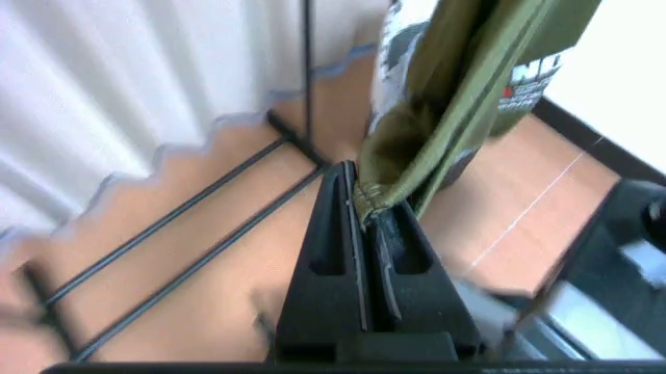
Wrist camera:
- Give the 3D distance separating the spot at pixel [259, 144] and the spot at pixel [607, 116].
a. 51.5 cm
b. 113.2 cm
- b
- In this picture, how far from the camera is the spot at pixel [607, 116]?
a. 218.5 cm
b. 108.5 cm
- b
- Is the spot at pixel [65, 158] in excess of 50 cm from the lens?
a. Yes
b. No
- a
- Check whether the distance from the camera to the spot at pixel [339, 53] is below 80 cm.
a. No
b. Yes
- a
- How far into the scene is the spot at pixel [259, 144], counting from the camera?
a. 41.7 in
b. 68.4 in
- a
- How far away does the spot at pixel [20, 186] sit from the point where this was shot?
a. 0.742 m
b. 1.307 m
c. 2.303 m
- a
